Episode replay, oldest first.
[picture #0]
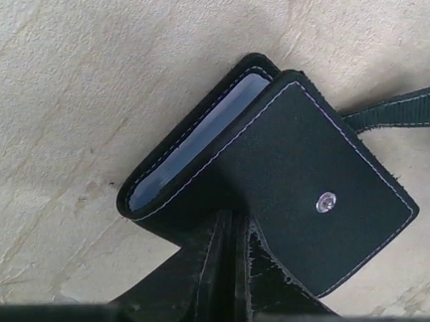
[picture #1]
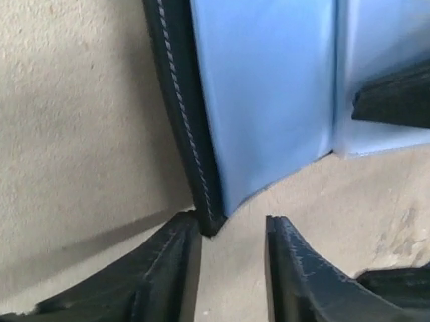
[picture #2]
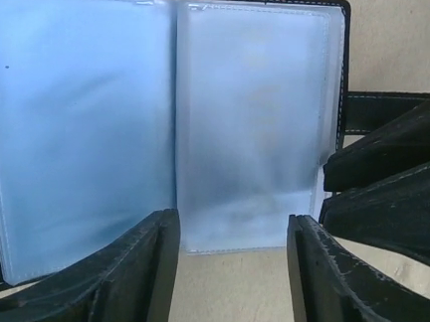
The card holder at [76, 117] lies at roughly 5.8 inches from the camera.
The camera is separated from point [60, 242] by 6.2 inches.
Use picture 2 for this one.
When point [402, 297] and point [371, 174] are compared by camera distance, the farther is point [371, 174].
